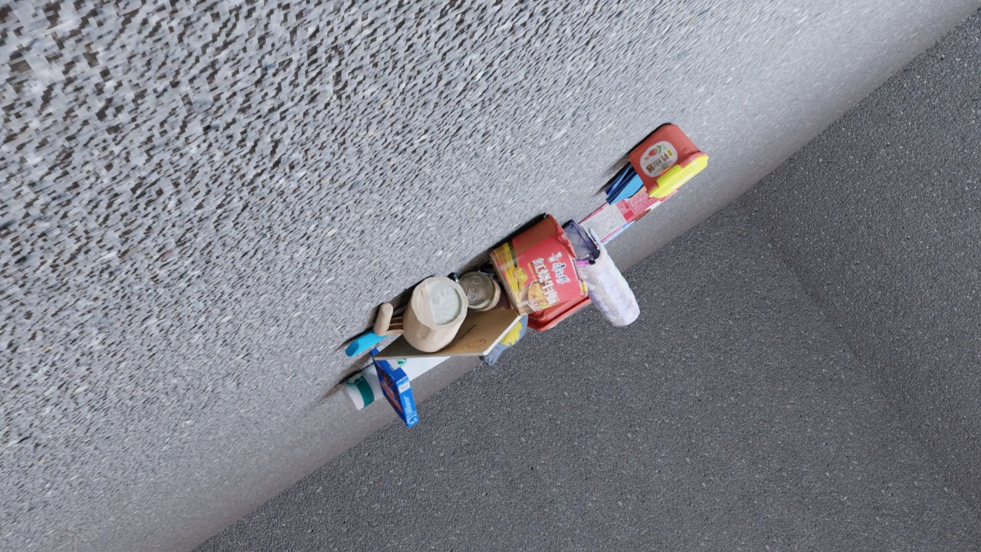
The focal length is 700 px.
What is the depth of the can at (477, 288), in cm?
114.0
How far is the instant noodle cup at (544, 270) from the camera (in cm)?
106.1
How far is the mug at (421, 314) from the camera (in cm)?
99.1
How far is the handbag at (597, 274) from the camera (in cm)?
125.8
